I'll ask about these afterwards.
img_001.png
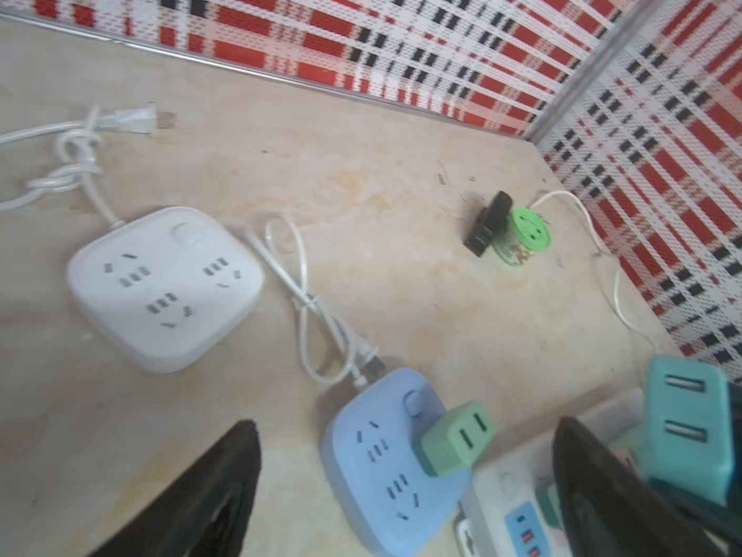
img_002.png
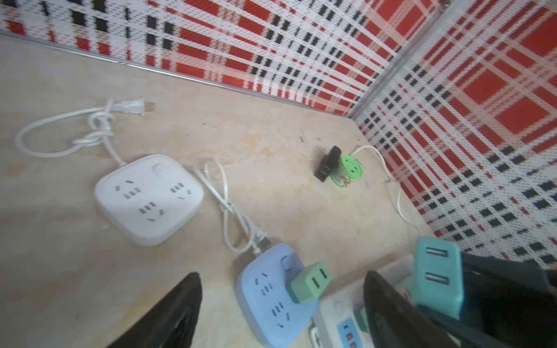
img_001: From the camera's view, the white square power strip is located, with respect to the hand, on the left.
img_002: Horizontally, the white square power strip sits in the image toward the left.
